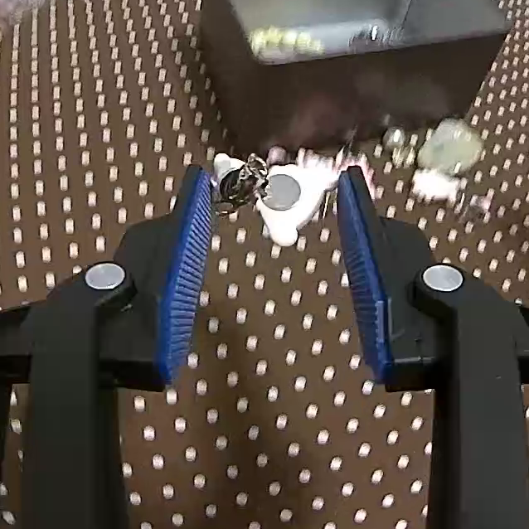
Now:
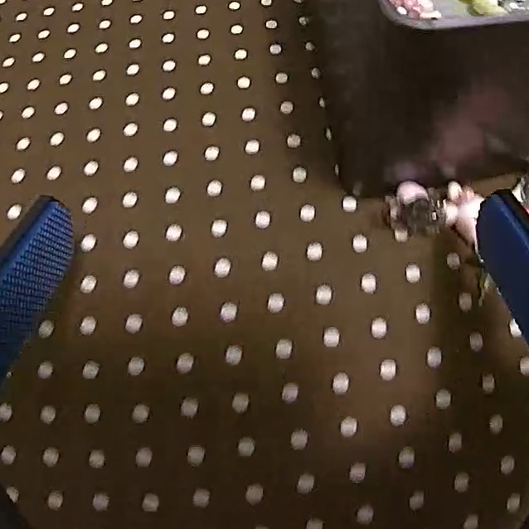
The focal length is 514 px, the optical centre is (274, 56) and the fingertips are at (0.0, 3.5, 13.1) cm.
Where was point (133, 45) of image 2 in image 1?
[79, 100]
